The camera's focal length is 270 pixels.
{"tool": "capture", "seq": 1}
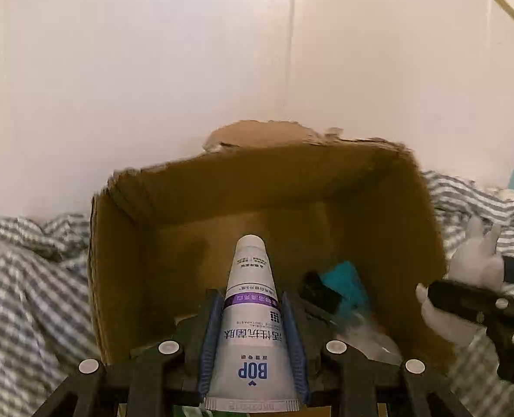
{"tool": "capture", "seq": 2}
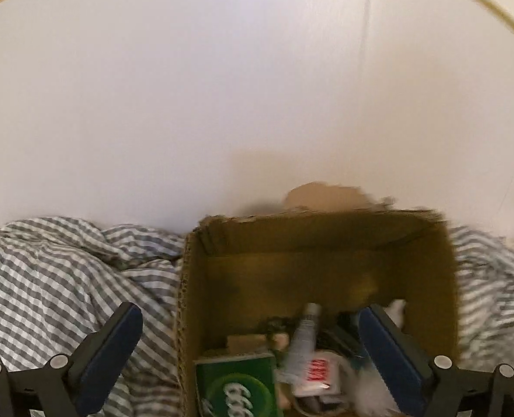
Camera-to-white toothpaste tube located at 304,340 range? about 247 millimeters
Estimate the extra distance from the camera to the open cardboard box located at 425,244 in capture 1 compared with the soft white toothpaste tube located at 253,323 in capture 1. about 100 millimeters
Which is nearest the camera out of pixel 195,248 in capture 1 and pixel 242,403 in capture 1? pixel 242,403 in capture 1
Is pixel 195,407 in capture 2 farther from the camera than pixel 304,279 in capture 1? no
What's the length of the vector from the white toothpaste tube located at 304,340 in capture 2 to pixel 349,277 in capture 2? about 109 millimeters
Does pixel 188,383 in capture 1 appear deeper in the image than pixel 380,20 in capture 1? no
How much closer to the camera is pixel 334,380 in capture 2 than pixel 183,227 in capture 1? 65 millimeters
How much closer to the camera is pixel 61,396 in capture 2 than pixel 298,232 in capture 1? 261 millimeters
